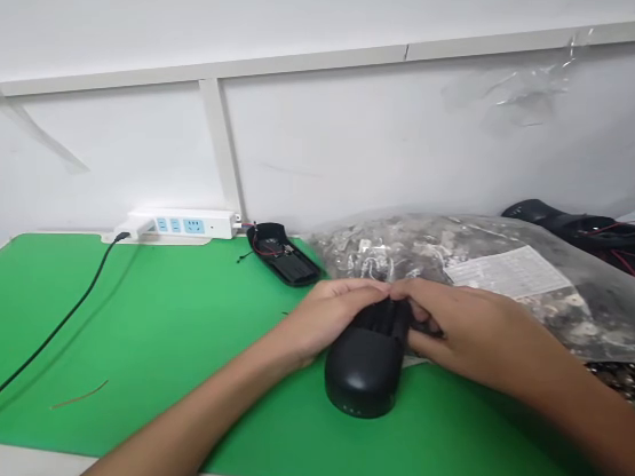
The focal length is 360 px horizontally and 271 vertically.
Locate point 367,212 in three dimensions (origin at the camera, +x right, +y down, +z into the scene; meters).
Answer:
(0.072, -0.057, 0.593)

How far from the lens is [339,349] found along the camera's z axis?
0.350 metres

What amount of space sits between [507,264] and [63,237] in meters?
0.646

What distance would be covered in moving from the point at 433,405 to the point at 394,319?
0.330ft

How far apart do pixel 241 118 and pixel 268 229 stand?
0.214m

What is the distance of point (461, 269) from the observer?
434mm

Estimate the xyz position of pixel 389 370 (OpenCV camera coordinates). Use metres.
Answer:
(0.053, 0.141, 0.338)

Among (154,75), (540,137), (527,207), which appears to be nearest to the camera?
(154,75)

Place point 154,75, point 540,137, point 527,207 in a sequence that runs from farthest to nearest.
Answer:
point 527,207 → point 540,137 → point 154,75

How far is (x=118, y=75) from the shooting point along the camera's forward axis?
372 mm

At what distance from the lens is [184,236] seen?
0.563m

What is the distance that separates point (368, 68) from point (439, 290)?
32.3 cm

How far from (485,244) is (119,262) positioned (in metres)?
0.496

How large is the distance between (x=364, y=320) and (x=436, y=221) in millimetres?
195

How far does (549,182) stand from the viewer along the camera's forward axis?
0.566 m

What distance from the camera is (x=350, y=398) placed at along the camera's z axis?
1.085 ft

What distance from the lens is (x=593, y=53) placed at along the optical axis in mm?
400

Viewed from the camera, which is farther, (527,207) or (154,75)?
(527,207)

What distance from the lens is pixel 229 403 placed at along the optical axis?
0.313m

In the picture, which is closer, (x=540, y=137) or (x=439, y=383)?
(x=439, y=383)

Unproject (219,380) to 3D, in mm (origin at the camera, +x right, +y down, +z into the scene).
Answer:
(-84, 155, 310)

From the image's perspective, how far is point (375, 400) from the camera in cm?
32.9

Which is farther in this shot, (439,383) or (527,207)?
(527,207)
